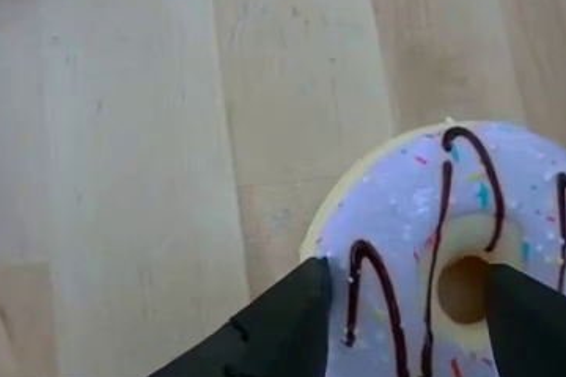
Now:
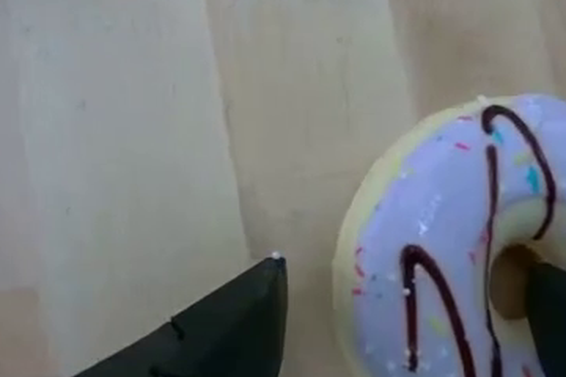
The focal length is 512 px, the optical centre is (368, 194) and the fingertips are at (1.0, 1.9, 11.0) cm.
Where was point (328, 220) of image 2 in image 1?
[306, 216]
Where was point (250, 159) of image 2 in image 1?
[249, 160]
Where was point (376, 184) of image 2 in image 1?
[344, 186]
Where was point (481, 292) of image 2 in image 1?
[424, 290]
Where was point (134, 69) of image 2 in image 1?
[147, 79]
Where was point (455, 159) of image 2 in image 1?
[413, 170]
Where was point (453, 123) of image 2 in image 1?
[418, 139]
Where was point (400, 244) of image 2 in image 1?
[352, 238]
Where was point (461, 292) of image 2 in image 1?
[401, 286]
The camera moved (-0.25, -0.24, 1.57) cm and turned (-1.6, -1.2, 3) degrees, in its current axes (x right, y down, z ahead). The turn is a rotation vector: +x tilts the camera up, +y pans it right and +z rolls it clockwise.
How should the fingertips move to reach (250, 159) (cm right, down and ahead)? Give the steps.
Same point in image 1: (249, 160)
Lens distortion: small
Corrected for the turn = (249, 160) rotated by (1.6, 1.2, -3) degrees = (258, 152)
Disparity in x = 258 − 250 = 8 px, too small to triangulate
Depth by eye ≈ 11.9 cm
Right of the camera = (x − centre x) × depth / focal length = (250 − 368) × 11.9 / 512 = -2.7 cm
Down from the camera = (y − centre y) × depth / focal length = (159 − 194) × 11.9 / 512 = -0.8 cm
Offset = (right, down, depth) − fingertips = (-2.7, -0.8, 11.9) − (1.0, 1.9, 11.0) = (-3.7, -2.7, 0.9) cm
Would the fingertips close on that exact spot? no
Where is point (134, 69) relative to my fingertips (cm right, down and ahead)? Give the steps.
Same point in image 1: (147, 79)
Lens distortion: small
Corrected for the turn = (147, 79) rotated by (1.6, 1.2, -3) degrees = (152, 76)
Disparity in x = 152 − 134 = 18 px
Pixels from centre = 152 − 368 = -216 px
Depth = (focal length × move right − pixels from centre × move ahead) / disparity = (512 × (-0.25) − (-216) × 1.57) / 18 = (-128 − (-339.12)) / 18 = 211.12 / 18 = 11.7 cm
Right of the camera = (x − centre x) × depth / focal length = (134 − 368) × 11.7 / 512 = -5.3 cm
Down from the camera = (y − centre y) × depth / focal length = (69 − 194) × 11.7 / 512 = -2.9 cm
Offset = (right, down, depth) − fingertips = (-5.3, -2.9, 11.7) − (1.0, 1.9, 11.0) = (-6.3, -4.8, 0.7) cm
Would the fingertips close on that exact spot? no
